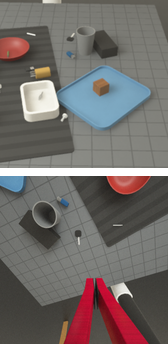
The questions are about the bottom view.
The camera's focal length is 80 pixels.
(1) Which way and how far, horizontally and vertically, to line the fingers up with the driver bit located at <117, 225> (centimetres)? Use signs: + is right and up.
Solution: [11.3, 7.3]
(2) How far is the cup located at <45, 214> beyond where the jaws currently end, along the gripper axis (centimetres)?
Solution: 24.1
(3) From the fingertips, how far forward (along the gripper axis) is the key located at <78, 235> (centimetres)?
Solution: 26.7
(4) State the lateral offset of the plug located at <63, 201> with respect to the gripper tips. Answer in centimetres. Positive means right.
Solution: -8.9
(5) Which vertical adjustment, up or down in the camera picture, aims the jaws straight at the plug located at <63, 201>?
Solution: up
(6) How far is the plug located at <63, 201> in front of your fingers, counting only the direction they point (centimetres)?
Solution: 25.4
